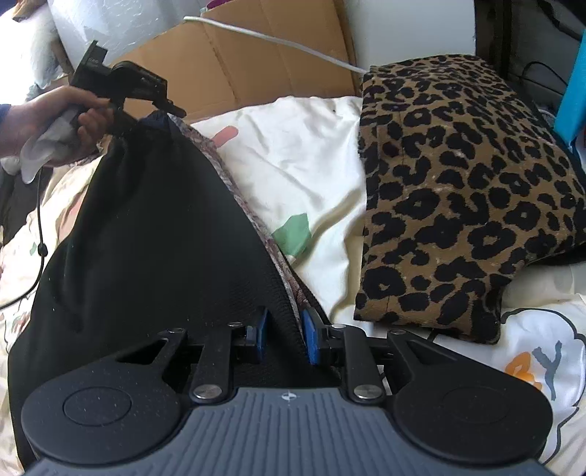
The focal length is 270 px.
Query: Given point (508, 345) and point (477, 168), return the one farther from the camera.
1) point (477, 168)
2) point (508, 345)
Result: 1
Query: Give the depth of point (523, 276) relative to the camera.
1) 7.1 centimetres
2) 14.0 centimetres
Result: 2
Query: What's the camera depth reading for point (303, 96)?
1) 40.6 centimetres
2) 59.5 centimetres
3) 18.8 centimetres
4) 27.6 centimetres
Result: 1
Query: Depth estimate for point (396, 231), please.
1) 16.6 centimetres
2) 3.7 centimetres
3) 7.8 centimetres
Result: 1
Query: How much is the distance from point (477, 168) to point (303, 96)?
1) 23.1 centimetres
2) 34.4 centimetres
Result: 2
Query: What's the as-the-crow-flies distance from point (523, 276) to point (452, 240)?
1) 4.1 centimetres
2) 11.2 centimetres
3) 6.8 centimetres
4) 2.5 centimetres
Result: 3
